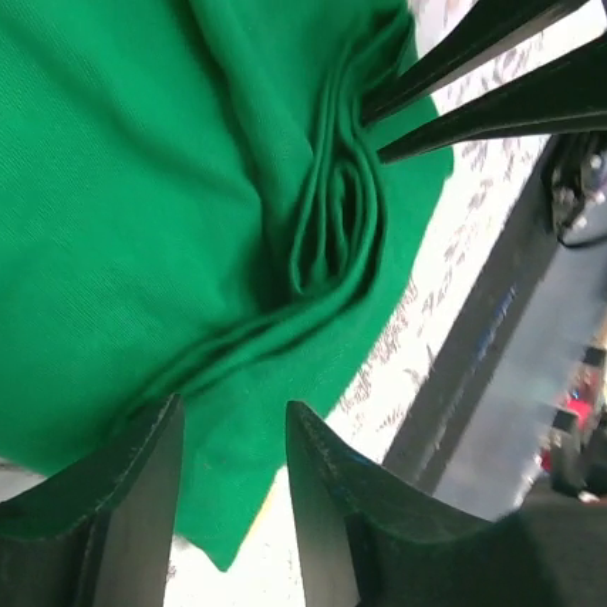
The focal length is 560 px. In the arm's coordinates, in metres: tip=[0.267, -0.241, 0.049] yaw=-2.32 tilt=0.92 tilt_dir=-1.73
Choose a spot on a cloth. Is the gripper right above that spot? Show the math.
Cloth: at (83, 209)
Spot straight below the gripper: (194, 392)
Gap right in the image: about -0.022 m
Gap up in the image: about 0.053 m
Image right, in the arm's axes = (cos(yaw), sin(yaw)) = (cos(-2.32), sin(-2.32)) = (-0.681, -0.732)
Image up, in the arm's axes = (-sin(yaw), cos(yaw)) = (0.732, -0.681)
Move = gap right * image right + gap up * image up = -0.022 * (-0.681, -0.732) + 0.053 * (0.732, -0.681) = (0.054, -0.020) m
New position = tip + move = (0.267, -0.241) + (0.054, -0.020) = (0.321, -0.261) m
Length of the move = sqrt(0.054^2 + (-0.020)^2) = 0.058 m
Lined up (within 0.02 m)? 0.058 >= 0.02, so no
